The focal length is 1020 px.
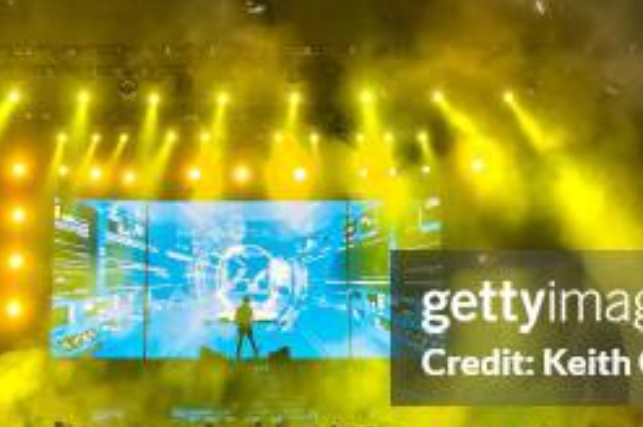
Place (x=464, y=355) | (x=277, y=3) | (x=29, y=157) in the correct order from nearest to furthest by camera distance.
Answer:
(x=277, y=3)
(x=464, y=355)
(x=29, y=157)

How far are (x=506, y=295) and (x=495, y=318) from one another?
3.67 feet

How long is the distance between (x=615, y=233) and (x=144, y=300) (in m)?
9.87

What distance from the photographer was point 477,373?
18.4m

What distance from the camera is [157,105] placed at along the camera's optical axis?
21001mm

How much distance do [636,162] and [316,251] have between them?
6.80 m

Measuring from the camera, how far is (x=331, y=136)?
19.8 m

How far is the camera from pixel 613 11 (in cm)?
1615

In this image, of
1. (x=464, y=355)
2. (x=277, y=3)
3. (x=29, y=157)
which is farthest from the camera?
(x=29, y=157)

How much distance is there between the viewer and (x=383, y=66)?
17739 millimetres

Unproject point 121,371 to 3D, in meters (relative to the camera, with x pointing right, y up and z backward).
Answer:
(-4.36, -3.40, -21.95)

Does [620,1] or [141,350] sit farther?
[141,350]

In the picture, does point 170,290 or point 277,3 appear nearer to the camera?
point 277,3

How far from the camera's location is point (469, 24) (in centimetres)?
1661

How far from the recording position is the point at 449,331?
19.3 meters

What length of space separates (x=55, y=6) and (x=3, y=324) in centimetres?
859

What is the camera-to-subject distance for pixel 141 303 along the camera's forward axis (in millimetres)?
21462

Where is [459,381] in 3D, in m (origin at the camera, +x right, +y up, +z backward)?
(2.52, -3.08, -19.24)

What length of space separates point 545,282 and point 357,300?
385cm

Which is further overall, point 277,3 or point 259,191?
point 259,191

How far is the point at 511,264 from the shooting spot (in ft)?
70.9

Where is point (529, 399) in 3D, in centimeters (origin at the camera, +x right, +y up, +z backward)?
(358, -321, -1817)

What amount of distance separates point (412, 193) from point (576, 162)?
3451 millimetres
